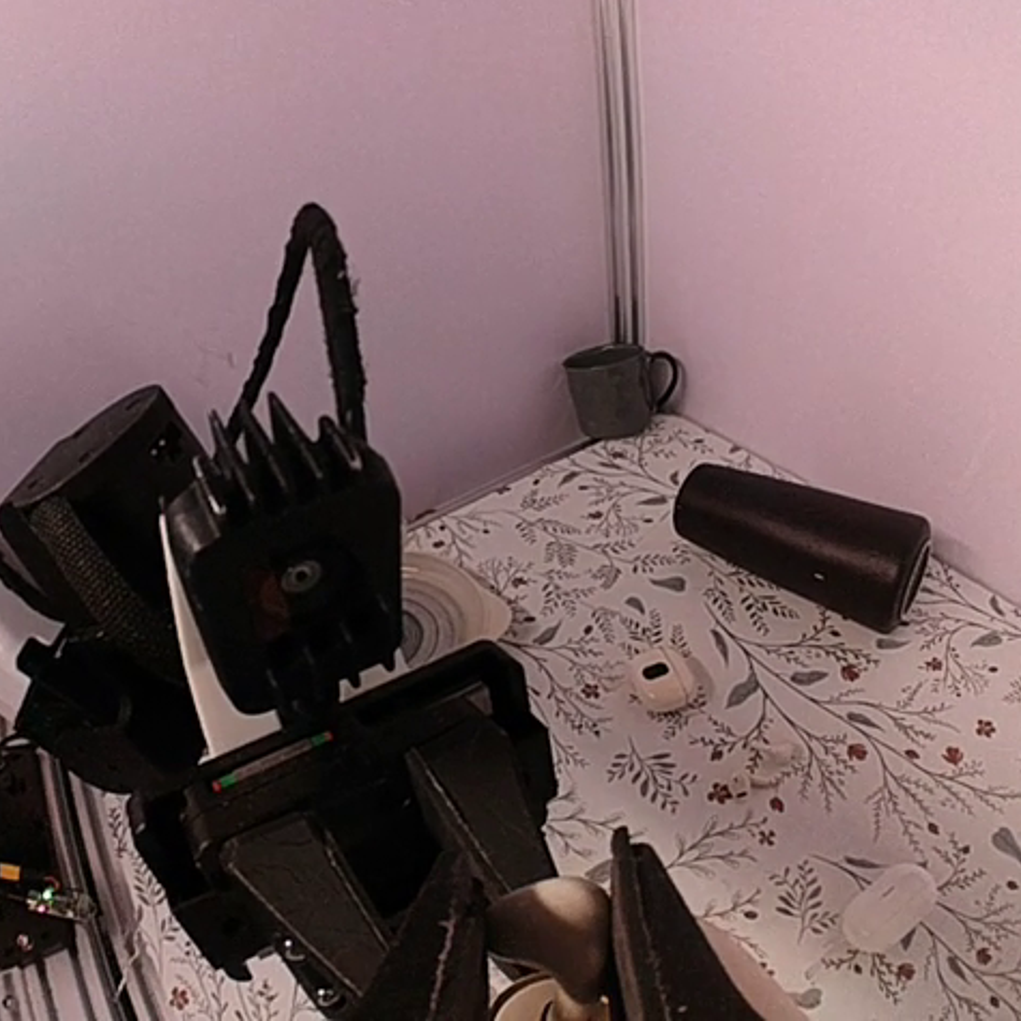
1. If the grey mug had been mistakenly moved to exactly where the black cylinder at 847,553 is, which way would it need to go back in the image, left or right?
Left
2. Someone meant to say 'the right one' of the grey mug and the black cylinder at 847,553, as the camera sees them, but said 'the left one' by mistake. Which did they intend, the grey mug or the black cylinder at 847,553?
The black cylinder
